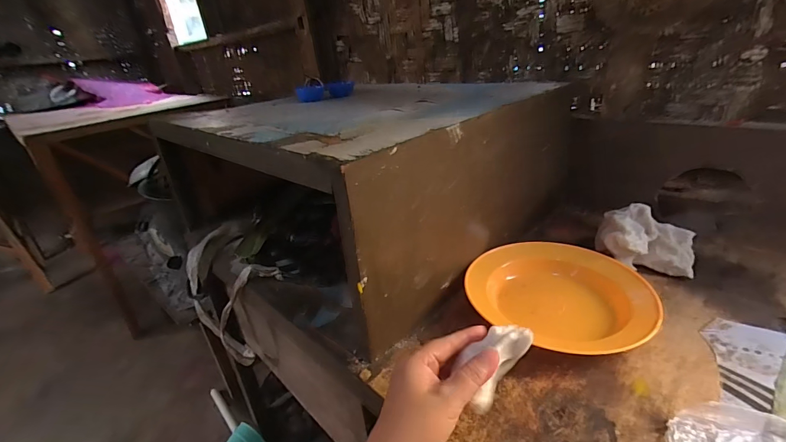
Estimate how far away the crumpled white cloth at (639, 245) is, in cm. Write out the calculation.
Endpoints: (598, 226), (693, 274)
Actual size: about 15.6 cm
Apparent size = sqrt((693 - 598)^2 + (274 - 226)^2) = 106 px
Focal length: about 370 px
Distance from the camera = focal length * actual size / apparent size = 370 * 15.6 / 106 = 54.5 cm
